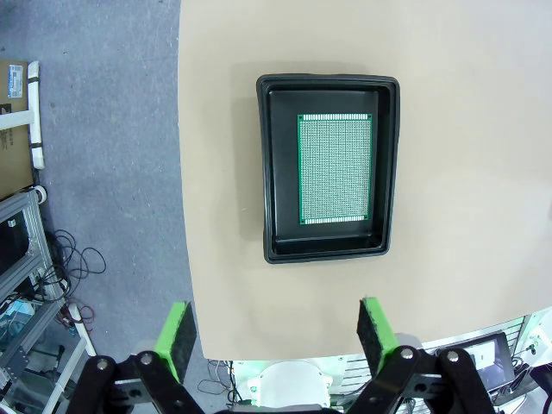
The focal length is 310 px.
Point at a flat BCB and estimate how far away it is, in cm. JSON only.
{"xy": [334, 169], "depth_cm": 32.5}
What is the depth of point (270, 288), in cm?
37.4
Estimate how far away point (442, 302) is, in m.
0.41
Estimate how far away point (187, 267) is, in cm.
132.9
